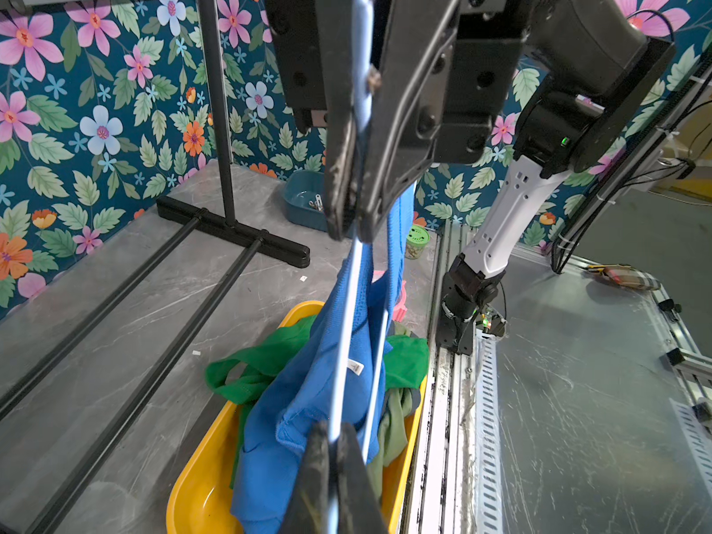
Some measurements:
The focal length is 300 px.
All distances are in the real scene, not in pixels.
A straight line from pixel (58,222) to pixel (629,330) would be 1259mm long.
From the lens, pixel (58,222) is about 536mm away.
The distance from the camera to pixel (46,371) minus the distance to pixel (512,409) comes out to -123mm.
